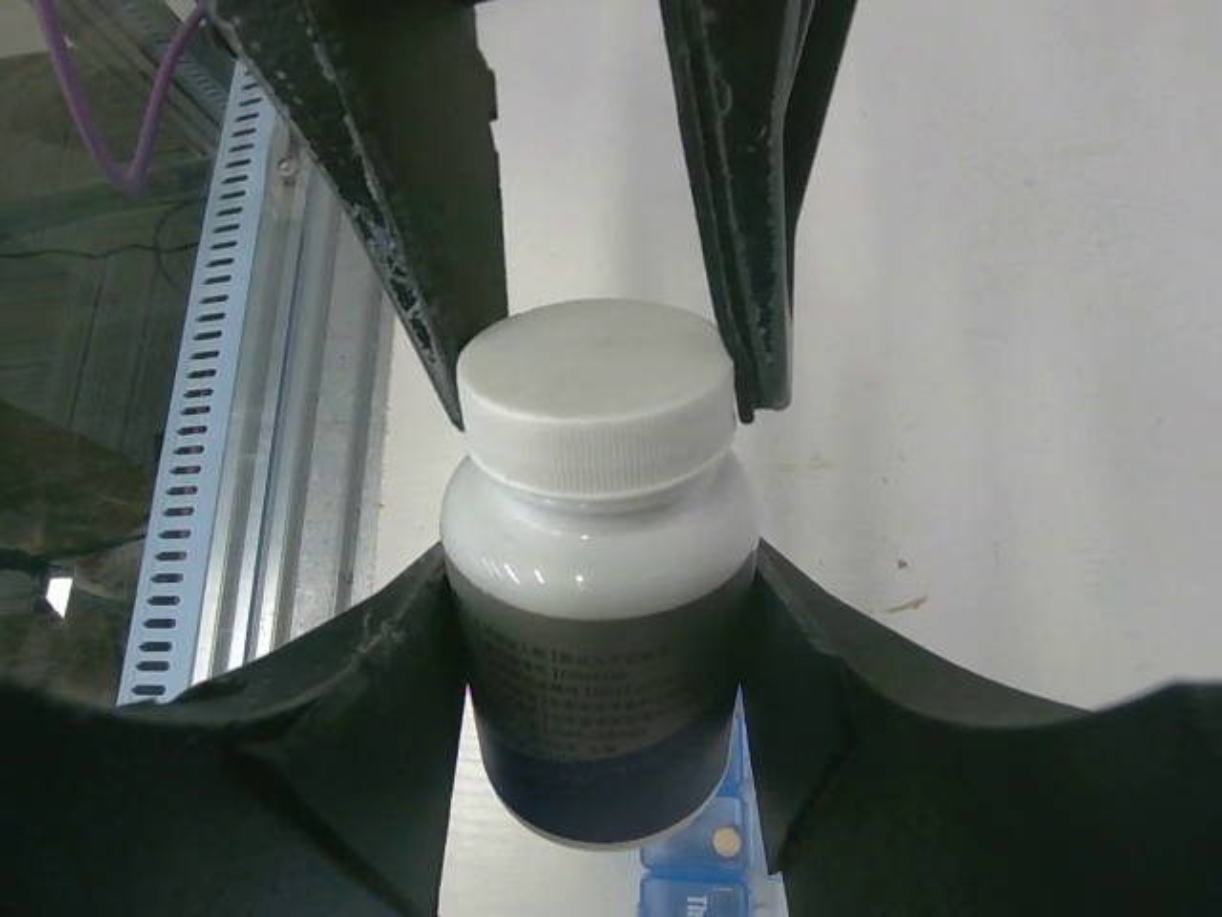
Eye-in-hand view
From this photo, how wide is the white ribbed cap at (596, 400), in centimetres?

Looks like 3.6 cm.

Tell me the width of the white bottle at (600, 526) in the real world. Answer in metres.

Somewhere near 0.044 m.

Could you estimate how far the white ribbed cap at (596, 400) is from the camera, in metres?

Estimated at 0.094 m.

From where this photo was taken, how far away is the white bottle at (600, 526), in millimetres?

98 mm from the camera.

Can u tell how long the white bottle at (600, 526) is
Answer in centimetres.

It's 8.9 cm long.

